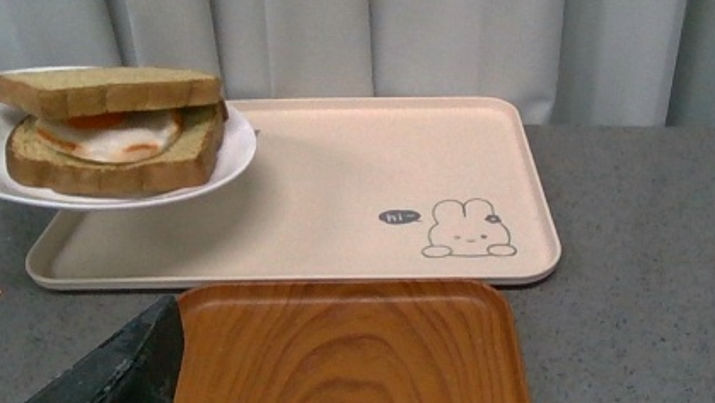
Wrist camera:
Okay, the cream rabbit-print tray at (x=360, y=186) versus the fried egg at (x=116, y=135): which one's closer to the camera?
The fried egg.
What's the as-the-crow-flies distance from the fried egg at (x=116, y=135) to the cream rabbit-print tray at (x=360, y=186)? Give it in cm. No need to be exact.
20 cm.
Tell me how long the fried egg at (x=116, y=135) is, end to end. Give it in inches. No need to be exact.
3 in.
